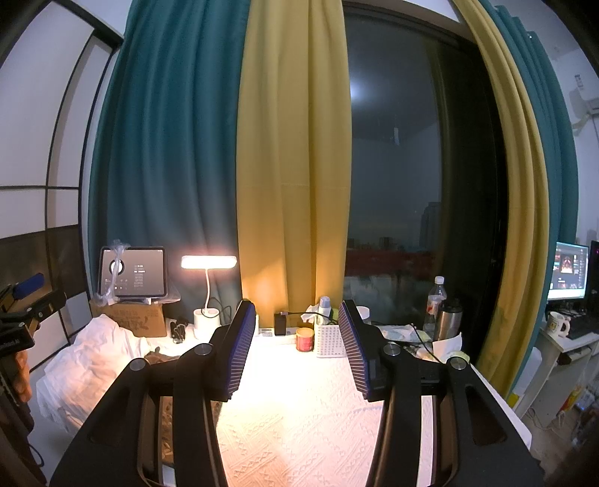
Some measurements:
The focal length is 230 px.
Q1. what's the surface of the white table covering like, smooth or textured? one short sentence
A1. It has a raised, quilt-like texture.

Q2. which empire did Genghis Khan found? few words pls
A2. the Mongol Empire

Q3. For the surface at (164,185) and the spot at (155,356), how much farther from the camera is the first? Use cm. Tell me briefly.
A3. 15 cm.

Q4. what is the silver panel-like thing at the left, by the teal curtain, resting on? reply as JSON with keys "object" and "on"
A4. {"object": "silver panel-like thing", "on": "cardboard box"}

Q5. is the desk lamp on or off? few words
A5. switched on

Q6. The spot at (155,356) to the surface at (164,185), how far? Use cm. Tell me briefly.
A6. 51 cm or so.

